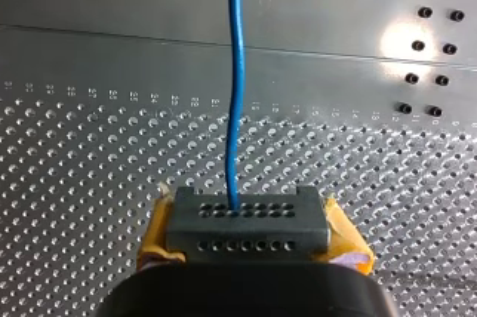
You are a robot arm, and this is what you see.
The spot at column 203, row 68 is 0.000 metres above the table.
